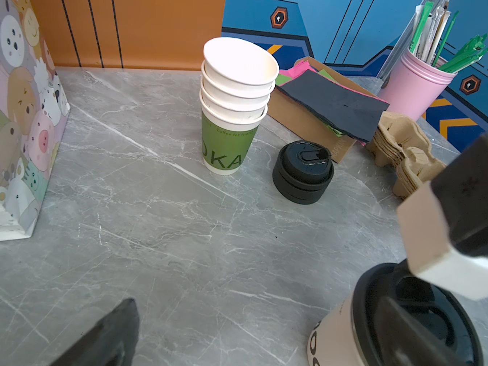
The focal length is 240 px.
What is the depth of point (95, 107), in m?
0.395
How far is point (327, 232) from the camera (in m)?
0.362
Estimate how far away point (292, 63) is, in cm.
67.2
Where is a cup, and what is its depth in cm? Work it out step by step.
Position in the image: (417, 82)
Endpoints: (390, 74), (435, 99)
Apparent size = √((435 − 390)² + (99 − 74)²) = 51 px
Real size ≈ 10.4 cm
Distance from the camera = focal length × real size / apparent size = 240 × 10.4 / 51 = 48.9 cm
